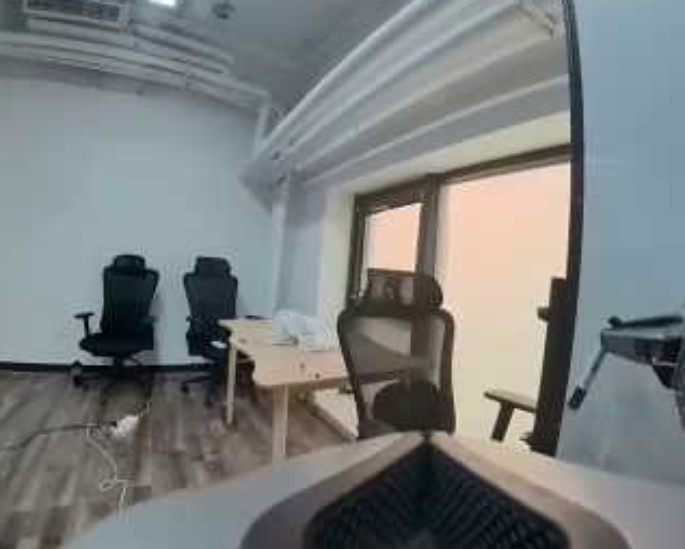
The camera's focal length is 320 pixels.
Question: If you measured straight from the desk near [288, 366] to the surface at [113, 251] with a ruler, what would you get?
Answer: roughly 2.43 m

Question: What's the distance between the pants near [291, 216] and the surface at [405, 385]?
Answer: No pants in view, so I can't say.

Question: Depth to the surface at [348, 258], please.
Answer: roughly 2.70 m

